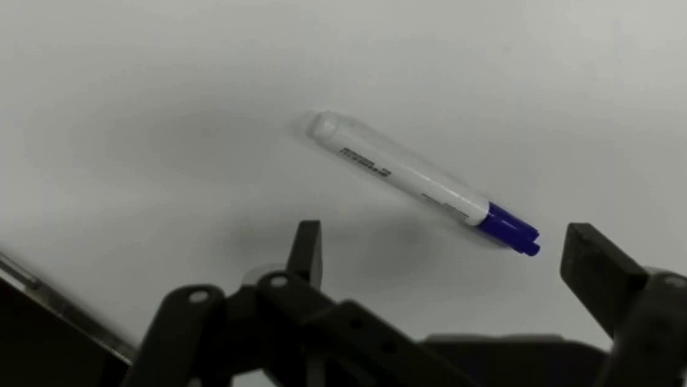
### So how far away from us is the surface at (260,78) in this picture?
19.6 centimeters

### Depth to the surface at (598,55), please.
22.9 centimeters

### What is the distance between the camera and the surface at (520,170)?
23.8 centimeters

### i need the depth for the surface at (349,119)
21.0 centimeters

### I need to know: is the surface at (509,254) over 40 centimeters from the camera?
no

